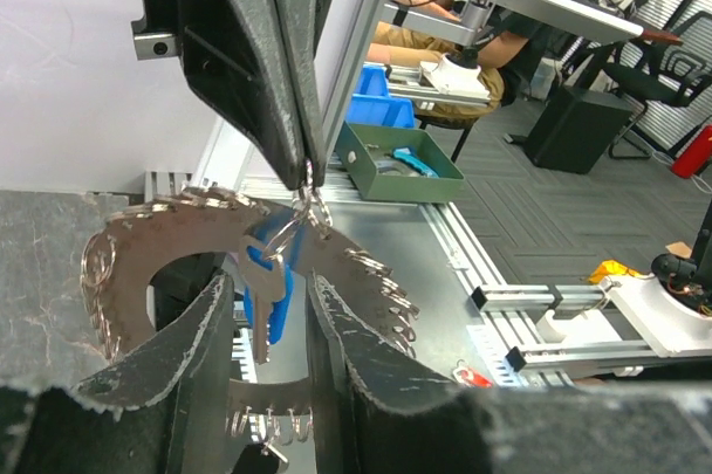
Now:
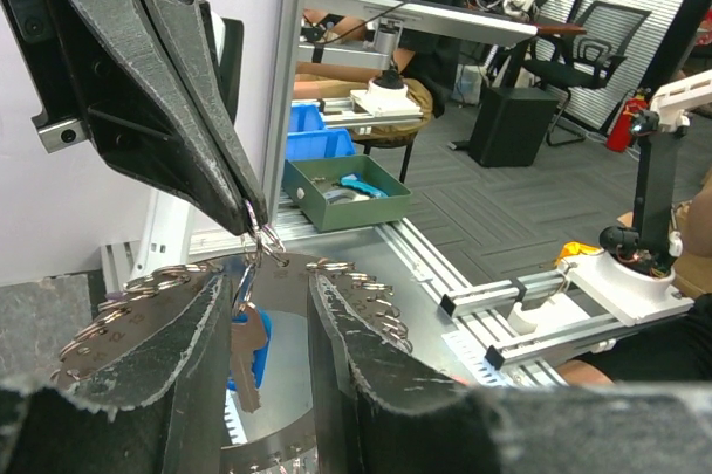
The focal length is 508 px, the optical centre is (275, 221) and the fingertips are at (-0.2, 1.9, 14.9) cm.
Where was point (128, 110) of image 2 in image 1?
[222, 41]
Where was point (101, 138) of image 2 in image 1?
[189, 59]
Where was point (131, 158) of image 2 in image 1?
[213, 86]
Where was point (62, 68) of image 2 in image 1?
out of view
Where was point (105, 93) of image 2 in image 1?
[205, 17]
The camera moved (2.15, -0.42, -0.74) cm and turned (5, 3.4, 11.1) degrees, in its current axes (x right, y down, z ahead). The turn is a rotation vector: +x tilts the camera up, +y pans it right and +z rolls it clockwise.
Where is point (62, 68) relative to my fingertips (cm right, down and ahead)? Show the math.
In image 1: out of view, so can't triangulate
Depth: about 18.7 cm
Right of the camera = (x - centre x) * depth / focal length = (62 - 275) * 18.7 / 508 = -7.8 cm
Down from the camera = (y - centre y) * depth / focal length = (68 - 221) * 18.7 / 508 = -5.6 cm
From the fingertips = (right, down, depth) - fingertips = (-7.8, -5.6, 18.7) - (-0.2, 1.9, 14.9) = (-7.6, -7.5, 3.8) cm
Is that point where the fingertips would close? no
